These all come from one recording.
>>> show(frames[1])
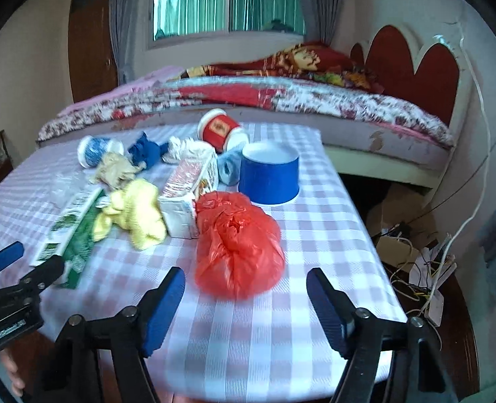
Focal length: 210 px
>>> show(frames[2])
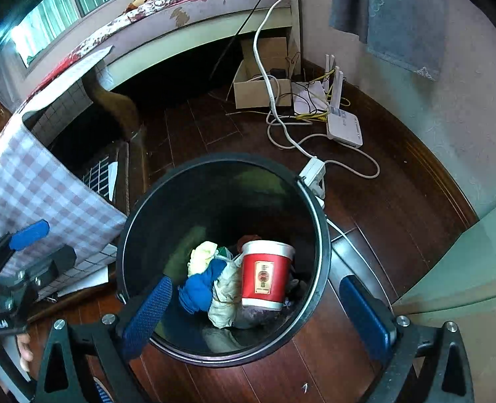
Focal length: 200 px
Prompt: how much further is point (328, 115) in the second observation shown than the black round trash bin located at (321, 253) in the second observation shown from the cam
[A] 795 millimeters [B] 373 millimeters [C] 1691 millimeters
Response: B

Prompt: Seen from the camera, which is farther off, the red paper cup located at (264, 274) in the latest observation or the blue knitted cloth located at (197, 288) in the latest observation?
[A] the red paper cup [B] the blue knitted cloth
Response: B

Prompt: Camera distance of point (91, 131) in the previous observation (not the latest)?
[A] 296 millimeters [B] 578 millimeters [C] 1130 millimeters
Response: B

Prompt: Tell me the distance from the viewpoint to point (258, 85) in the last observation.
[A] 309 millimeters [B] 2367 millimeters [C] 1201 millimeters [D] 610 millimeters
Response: D

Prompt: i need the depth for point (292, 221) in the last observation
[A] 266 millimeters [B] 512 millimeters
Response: A

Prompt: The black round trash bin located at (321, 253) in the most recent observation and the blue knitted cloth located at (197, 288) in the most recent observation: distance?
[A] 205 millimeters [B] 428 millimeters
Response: A

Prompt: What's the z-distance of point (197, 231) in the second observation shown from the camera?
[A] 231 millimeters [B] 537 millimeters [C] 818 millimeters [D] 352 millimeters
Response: D

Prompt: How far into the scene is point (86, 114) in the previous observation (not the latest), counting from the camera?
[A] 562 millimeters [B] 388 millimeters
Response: A

